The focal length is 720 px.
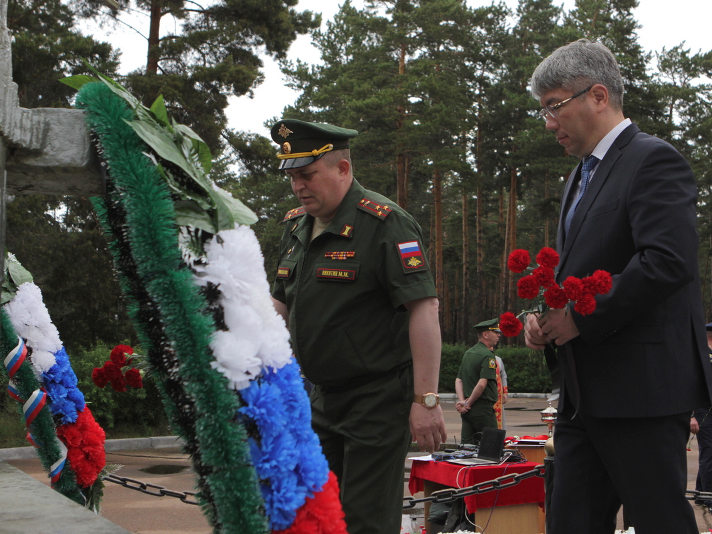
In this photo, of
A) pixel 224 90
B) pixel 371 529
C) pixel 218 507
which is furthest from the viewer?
pixel 224 90

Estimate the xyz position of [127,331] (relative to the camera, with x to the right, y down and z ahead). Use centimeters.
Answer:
(-526, 148, 1653)

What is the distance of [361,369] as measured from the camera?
2.91m

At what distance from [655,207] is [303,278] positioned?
1.51 meters

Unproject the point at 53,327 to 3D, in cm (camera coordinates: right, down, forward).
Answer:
(-151, 30, 358)

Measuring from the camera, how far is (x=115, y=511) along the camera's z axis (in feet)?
22.8

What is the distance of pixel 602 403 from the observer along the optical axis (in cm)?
232

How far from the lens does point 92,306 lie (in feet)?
53.2

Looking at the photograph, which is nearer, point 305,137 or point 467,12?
point 305,137

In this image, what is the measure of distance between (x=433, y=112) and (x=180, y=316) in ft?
81.1

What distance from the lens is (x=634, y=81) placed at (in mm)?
26437

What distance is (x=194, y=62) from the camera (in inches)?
672

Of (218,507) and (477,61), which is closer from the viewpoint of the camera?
(218,507)

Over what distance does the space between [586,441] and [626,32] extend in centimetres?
2757

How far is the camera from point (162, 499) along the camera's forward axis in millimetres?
7515

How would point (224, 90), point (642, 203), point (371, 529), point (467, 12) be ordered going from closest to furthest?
point (642, 203) < point (371, 529) < point (224, 90) < point (467, 12)

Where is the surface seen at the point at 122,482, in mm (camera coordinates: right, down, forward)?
(-1460, 1344, 4486)

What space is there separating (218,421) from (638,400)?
1407mm

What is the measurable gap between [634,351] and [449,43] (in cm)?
2787

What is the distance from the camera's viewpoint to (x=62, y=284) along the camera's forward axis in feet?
52.0

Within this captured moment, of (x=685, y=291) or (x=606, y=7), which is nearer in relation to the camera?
(x=685, y=291)

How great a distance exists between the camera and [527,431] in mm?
13775

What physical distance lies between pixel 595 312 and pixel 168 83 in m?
15.1
